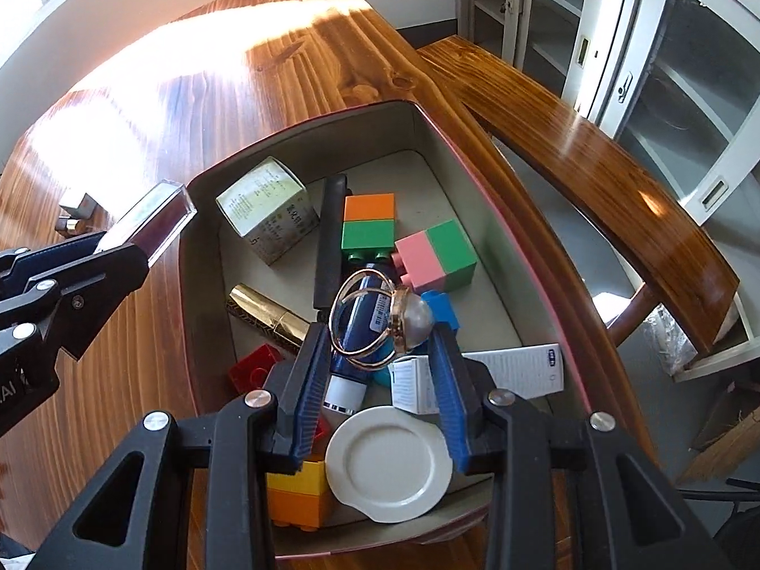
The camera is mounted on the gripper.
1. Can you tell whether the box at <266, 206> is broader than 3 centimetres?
Yes
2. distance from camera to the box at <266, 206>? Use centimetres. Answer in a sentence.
The box at <266, 206> has a depth from the camera of 20.5 centimetres.
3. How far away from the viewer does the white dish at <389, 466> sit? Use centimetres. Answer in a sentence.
The white dish at <389, 466> sits 15.1 centimetres from the camera.
